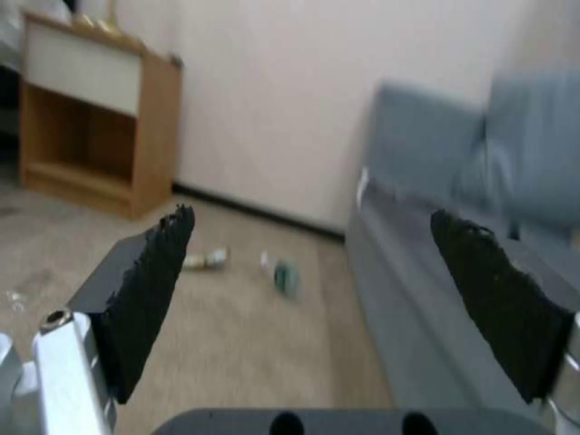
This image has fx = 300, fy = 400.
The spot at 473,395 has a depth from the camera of 34.8 cm.
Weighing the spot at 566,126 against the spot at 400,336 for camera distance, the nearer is the spot at 400,336.
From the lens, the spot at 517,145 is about 99.6 cm away.
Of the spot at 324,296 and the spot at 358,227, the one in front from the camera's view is the spot at 324,296.
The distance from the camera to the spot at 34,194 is 100.4 cm.
